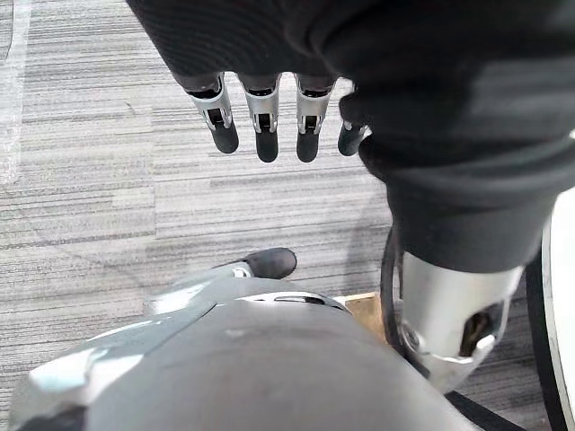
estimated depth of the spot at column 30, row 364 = 52.1 centimetres
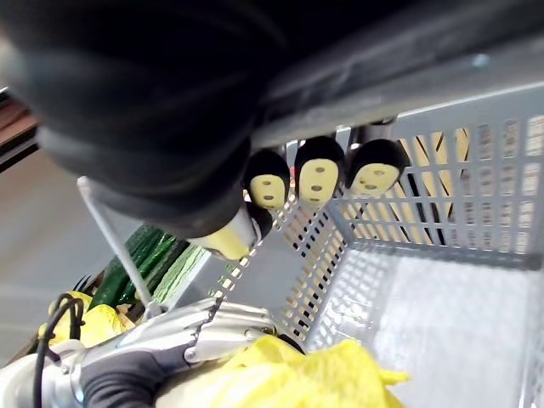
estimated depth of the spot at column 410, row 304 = 31.0 centimetres
